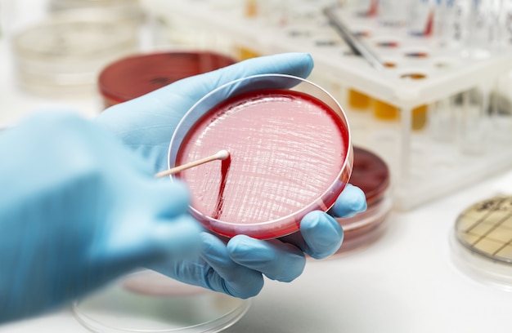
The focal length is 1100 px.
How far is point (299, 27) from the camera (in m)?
0.805
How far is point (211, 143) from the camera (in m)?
0.591
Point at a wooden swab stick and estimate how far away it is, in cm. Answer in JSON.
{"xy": [195, 163], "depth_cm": 54.5}
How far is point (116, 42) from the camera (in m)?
0.908
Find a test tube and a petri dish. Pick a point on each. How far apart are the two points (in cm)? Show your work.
Test tube: pixel (473, 121), depth: about 76.6 cm
Petri dish: pixel (263, 154), depth: about 58.0 cm
Offset in the image plane: about 14.9 cm
Depth offset = 76.6 - 58.0 = 18.6 cm
Total distance = sqrt(offset in the image plane^2 + depth offset^2) = sqrt(14.9^2 + 18.6^2) = 23.8 cm
